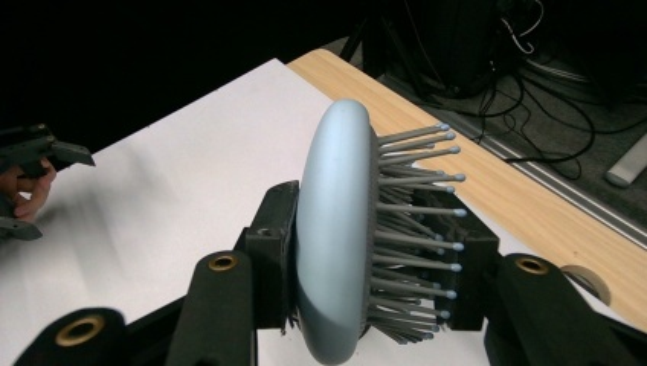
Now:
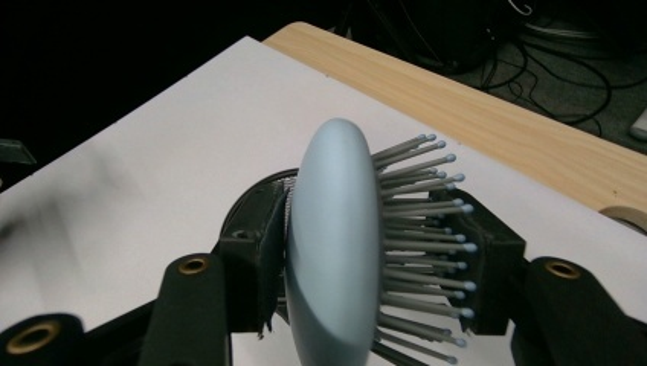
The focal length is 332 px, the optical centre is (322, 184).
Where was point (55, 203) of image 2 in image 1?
[95, 197]
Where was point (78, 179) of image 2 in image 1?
[115, 176]
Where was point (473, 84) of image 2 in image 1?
[472, 112]
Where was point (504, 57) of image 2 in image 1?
[502, 88]
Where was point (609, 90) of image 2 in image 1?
[593, 134]
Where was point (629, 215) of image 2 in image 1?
[584, 273]
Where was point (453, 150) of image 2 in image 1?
hidden
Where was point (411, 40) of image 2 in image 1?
[418, 60]
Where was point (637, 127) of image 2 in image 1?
[612, 172]
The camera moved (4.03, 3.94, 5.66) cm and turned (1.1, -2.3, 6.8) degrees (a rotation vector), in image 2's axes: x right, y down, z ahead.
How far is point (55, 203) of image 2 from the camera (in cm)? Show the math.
In image 1: (95, 197)
Lens distortion: small
Corrected for the turn = (95, 197) rotated by (-1.1, 2.3, -6.8) degrees = (117, 228)
Parallax in x = 117 - 55 = 62 px
Pixels from centre = 117 - 322 = -205 px
Depth = (focal length * move right - pixels from centre * move ahead) / parallax = (332 * 4.03 - (-205) * 5.66) / 62 = (1337.96 - (-1160.3)) / 62 = 2498.26 / 62 = 40.3 cm
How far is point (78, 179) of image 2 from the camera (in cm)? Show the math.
In image 1: (115, 176)
Lens distortion: small
Corrected for the turn = (115, 176) rotated by (-1.1, 2.3, -6.8) degrees = (134, 206)
Parallax in x = 134 - 78 = 56 px
Pixels from centre = 134 - 322 = -188 px
Depth = (focal length * move right - pixels from centre * move ahead) / parallax = (332 * 4.03 - (-188) * 5.66) / 56 = (1337.96 - (-1064.08)) / 56 = 2402.04 / 56 = 42.9 cm
